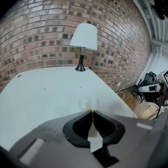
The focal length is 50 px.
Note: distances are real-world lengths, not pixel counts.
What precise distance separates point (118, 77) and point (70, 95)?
3.632 feet

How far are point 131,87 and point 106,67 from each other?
90.51 inches

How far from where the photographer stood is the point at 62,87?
243 millimetres

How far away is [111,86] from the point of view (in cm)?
103.2

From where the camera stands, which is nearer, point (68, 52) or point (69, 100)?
point (69, 100)

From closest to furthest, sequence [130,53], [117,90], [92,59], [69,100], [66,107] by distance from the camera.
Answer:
[66,107] < [69,100] < [92,59] < [130,53] < [117,90]

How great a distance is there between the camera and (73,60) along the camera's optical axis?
0.50 m

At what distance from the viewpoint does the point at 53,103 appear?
16.7 centimetres

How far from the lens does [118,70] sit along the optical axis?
31.48 inches

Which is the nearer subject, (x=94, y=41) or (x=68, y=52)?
(x=94, y=41)

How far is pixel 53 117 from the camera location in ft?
0.42

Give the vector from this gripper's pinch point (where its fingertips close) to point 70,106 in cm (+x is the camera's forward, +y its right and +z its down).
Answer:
(6.4, -7.2, 2.2)

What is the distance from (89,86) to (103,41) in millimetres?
567

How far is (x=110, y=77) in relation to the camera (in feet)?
2.74

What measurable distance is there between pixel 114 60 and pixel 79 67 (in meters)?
0.59

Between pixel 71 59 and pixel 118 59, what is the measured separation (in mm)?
713

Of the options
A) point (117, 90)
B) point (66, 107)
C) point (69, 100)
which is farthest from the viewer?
point (117, 90)

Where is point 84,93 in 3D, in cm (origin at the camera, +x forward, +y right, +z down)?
(22.9, 0.2, 4.2)

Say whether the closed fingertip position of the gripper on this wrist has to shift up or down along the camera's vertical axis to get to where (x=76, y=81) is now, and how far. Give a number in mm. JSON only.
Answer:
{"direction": "up", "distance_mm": 70}

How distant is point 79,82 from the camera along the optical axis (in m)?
0.29

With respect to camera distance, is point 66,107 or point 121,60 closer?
point 66,107

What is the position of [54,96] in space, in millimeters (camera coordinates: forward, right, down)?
(193, -122, 51)

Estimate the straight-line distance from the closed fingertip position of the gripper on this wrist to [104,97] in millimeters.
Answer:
137

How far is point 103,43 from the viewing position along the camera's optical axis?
1.514 feet

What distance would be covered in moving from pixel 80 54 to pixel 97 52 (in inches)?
9.71

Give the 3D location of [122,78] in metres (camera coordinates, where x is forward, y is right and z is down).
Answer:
(1.011, 0.940, -0.145)

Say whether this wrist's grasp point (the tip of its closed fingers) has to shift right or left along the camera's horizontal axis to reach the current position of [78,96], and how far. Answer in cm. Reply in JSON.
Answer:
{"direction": "left", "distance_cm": 4.6}
